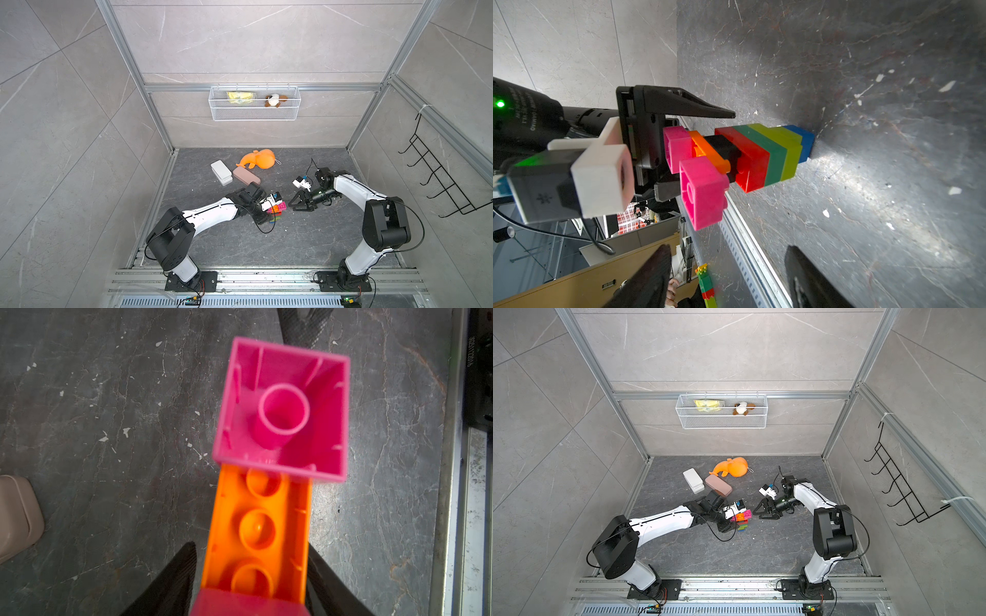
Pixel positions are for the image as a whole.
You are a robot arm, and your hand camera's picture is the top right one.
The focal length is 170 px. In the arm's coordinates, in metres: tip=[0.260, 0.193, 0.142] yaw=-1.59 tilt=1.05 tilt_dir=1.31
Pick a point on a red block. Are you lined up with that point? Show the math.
Red block: at (760, 157)
Going straight down, the gripper lands at: (859, 192)
Offset right in the picture ≈ -0.043 m
Offset up in the picture ≈ 0.033 m
Picture right, in the arm's axes = (cos(yaw), sin(yaw)) = (cos(-1.59), sin(-1.59)) = (-0.019, -1.000)
Picture up, in the arm's axes = (-sin(yaw), cos(yaw)) = (1.000, -0.019)
Move = offset right · picture right + offset up · picture up = -0.043 · (-0.019, -1.000) + 0.033 · (1.000, -0.019) = (0.034, 0.042) m
Target = tip + move = (0.260, 0.193) + (0.034, 0.042) = (0.294, 0.235) m
Distance to move = √(0.034² + 0.042²) = 0.054 m
Lined up (within 0.02 m)? 0.054 ≥ 0.02, so no
